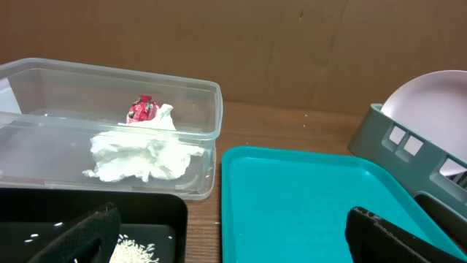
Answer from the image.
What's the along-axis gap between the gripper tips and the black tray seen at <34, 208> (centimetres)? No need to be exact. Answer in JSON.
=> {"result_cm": 11}
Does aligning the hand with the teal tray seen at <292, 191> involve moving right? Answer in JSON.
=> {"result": true}
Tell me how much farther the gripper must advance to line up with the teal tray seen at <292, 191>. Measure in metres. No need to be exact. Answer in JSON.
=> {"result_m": 0.21}
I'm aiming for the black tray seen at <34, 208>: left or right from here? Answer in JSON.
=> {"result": "left"}
